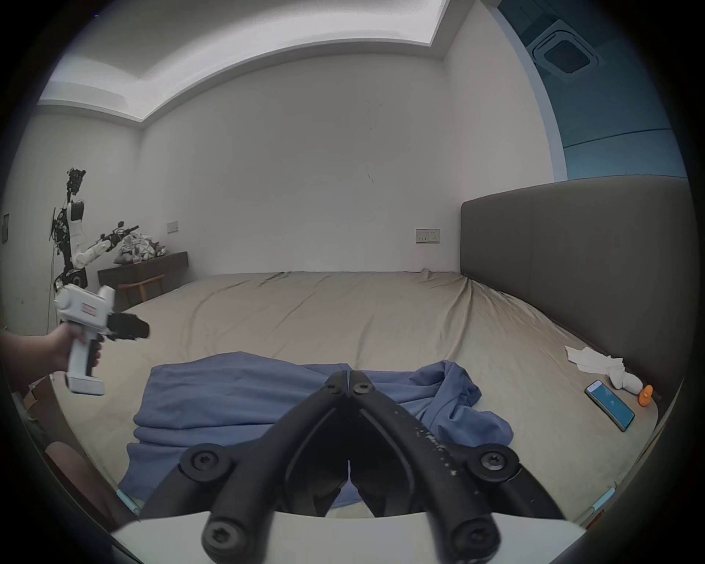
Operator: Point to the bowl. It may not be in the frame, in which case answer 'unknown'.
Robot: unknown
Operator: In this picture, how far from the camera is the spot at pixel <521, 311> (mm)?
Robot: About 645 mm
Operator: Next, the distance between the spot at pixel <382, 254> and the spot at pixel <245, 282>. Use mm.
Robot: About 933 mm
Operator: Find the bed and give the pixel. It may not be in the frame, in which case answer 'unknown'.
Robot: <342, 304>
Operator: Could you estimate how far the blue shirt seen at <243, 393> is from the camera (mm)? It may not be in the frame, in which case answer 'unknown'.
Robot: About 292 mm
